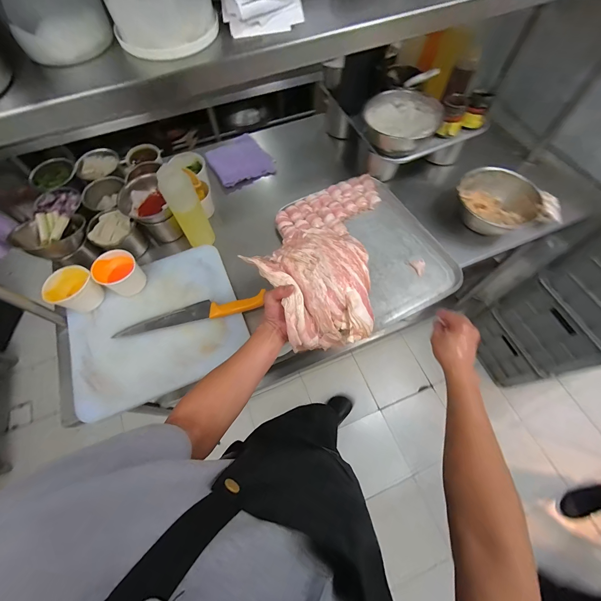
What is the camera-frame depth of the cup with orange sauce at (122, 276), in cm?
67.8
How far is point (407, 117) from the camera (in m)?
0.725
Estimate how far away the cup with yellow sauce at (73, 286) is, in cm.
65.9
